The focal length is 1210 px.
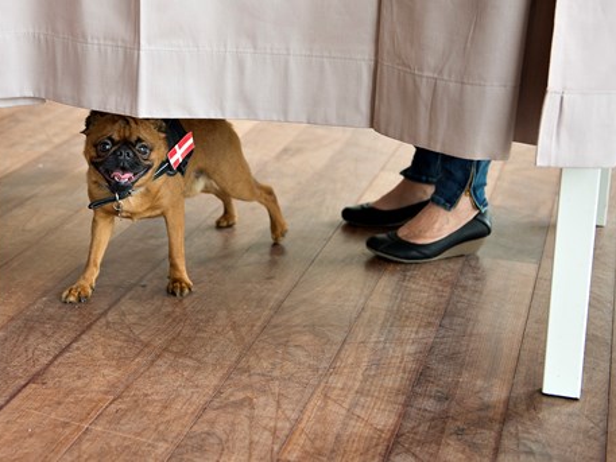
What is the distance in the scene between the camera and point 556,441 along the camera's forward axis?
168 cm

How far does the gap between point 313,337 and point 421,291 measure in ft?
0.96

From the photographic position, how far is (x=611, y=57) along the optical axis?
155 cm

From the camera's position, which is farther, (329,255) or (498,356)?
(329,255)

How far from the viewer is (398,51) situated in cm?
169

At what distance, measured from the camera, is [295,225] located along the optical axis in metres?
2.49

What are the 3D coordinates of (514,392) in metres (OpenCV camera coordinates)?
(0.31, 0.24, 1.81)

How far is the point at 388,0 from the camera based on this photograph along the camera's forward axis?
1.69m

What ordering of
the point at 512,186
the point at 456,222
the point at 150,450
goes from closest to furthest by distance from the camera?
1. the point at 150,450
2. the point at 456,222
3. the point at 512,186

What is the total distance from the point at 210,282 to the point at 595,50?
0.89 metres

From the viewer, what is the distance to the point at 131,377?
1792 millimetres

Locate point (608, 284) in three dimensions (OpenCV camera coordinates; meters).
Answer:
(0.55, 0.10, 2.25)

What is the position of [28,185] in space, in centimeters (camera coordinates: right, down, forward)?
(-61, -10, 264)

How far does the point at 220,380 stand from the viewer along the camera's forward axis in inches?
70.7

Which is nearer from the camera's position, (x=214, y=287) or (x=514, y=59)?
(x=514, y=59)

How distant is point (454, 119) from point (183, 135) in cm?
56

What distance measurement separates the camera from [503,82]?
1.61 metres

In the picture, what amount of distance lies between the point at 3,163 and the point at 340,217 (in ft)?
2.71

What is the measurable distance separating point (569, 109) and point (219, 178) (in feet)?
2.64

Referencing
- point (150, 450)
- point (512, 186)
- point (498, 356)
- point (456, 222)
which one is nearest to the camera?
point (150, 450)

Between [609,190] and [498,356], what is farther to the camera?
[609,190]

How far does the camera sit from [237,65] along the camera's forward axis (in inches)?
69.5

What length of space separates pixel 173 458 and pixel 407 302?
0.67 meters
